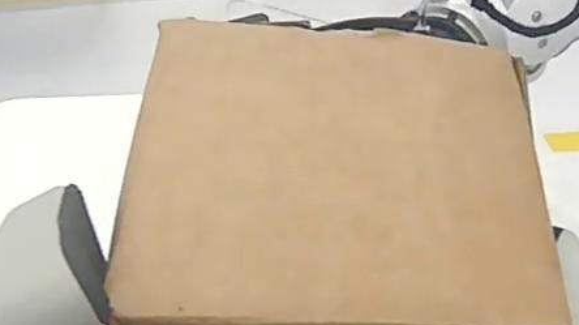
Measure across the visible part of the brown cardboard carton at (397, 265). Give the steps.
True size ≈ 7.3 cm
Endpoints: (109, 249), (561, 275)
Size in the image = sqrt((561 - 109)^2 + (275 - 249)^2) = 453 px
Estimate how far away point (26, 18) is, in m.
2.73
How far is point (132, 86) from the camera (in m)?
2.16
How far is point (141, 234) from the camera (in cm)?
10.2
